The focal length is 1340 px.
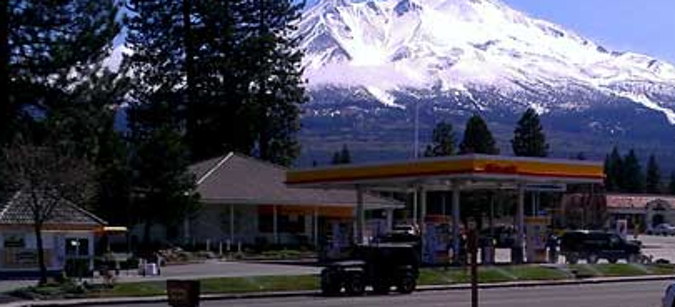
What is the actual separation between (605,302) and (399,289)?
28.1 feet

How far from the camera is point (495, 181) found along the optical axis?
61.1m

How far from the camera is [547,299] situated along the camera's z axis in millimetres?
36038

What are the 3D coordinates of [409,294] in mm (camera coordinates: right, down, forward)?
(2176, 4280, 40578)

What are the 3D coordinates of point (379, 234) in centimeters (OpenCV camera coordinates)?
(192, 373, 6165)

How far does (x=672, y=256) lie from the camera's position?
75064 mm

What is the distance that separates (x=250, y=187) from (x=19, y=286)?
1260 inches

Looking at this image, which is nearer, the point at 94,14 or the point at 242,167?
the point at 94,14

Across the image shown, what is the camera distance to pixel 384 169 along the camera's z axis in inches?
2394

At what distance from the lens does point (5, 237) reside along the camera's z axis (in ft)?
160

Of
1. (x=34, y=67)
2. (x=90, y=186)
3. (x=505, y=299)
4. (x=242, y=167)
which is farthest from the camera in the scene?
(x=242, y=167)

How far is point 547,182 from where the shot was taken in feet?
206

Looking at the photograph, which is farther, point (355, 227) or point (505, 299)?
point (355, 227)

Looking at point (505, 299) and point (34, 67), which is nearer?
point (505, 299)

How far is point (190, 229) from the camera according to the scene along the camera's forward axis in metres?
72.8

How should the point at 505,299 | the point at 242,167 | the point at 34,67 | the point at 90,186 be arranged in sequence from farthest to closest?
the point at 242,167
the point at 34,67
the point at 90,186
the point at 505,299

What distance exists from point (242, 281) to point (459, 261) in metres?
16.7

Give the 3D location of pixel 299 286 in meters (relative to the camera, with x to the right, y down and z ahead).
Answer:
(-1.22, 4.22, 42.68)

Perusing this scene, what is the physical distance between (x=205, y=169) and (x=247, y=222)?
4615mm

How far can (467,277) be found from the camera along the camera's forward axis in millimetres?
46754

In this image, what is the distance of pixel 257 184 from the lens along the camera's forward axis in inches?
2986

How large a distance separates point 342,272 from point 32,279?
43.6 feet

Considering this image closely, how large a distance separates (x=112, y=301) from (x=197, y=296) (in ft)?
59.7
